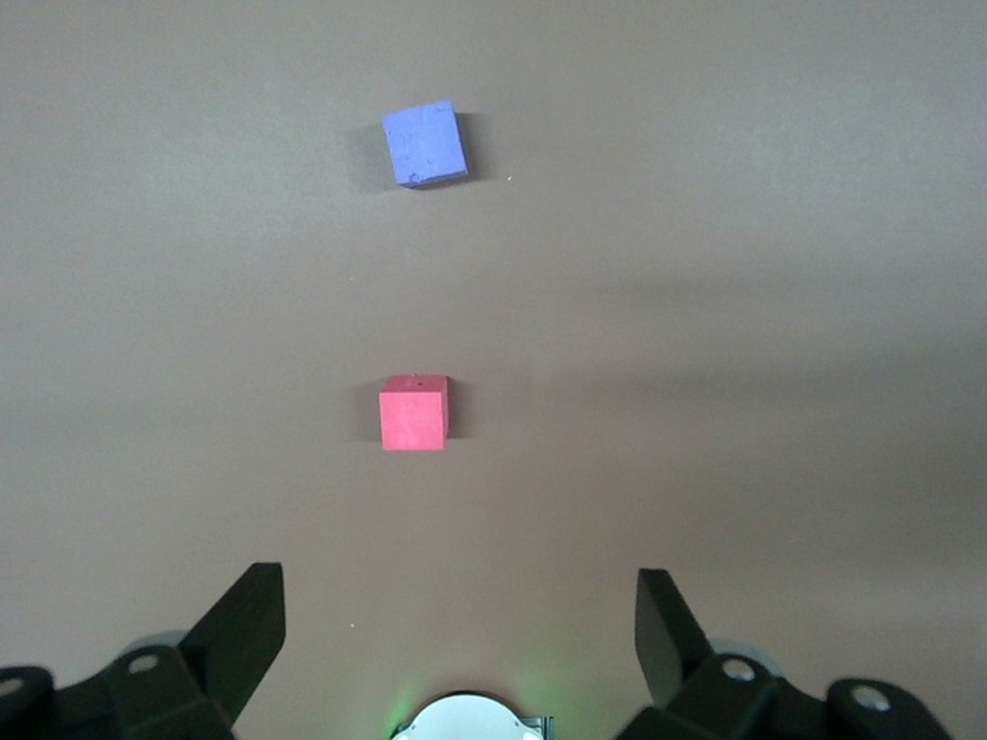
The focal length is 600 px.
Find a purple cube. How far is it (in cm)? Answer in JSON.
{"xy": [424, 142], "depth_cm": 51.2}
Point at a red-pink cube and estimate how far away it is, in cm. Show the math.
Pixel: (414, 413)
Opposite edges: (414, 375), (414, 450)
Apparent size = 450 - 375 = 75 px
True size ≈ 7.7 cm
Distance from the camera = focal length * true size / apparent size = 600 * 7.7 / 75 = 61.6 cm
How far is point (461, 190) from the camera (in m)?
0.58
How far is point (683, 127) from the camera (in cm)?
56.4
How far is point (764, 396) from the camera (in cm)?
63.2
